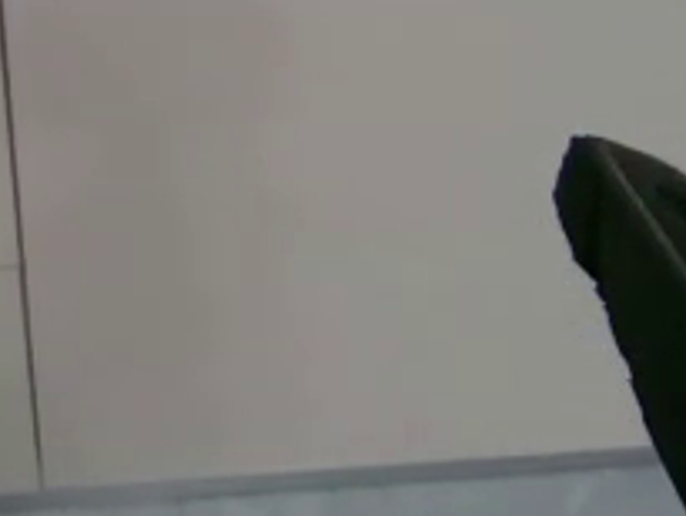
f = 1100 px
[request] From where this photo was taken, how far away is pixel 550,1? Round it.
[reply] That's 19 in.
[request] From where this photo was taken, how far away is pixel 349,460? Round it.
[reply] That's 28 in.
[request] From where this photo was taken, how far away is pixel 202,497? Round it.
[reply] That's 31 in.
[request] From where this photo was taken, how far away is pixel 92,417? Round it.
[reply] That's 25 in.
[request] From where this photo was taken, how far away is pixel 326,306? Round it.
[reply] That's 24 in.
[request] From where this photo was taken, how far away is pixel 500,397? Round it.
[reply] That's 27 in.
